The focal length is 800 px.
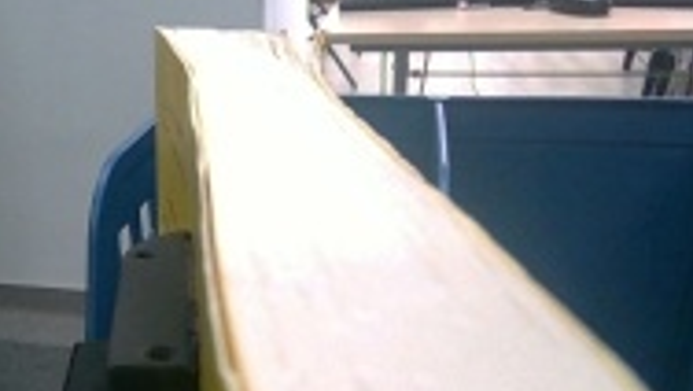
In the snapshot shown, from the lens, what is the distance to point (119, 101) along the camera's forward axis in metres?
1.72

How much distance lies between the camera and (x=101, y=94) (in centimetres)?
171.6

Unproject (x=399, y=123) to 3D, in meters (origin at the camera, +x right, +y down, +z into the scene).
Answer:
(0.015, -0.021, 0.254)

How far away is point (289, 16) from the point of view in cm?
176.5

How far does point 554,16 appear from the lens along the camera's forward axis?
153.5 centimetres

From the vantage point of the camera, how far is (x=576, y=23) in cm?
147.1

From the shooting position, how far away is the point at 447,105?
0.832 feet

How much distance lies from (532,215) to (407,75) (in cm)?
130.4

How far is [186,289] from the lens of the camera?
0.10 m

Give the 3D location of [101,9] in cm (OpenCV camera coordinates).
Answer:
(-51.8, -39.5, 165.7)

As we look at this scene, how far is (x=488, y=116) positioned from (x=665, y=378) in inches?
4.21

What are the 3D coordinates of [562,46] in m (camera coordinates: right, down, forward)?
(0.346, -0.245, 1.447)

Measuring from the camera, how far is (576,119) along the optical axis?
0.26 meters

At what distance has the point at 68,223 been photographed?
182.9 centimetres
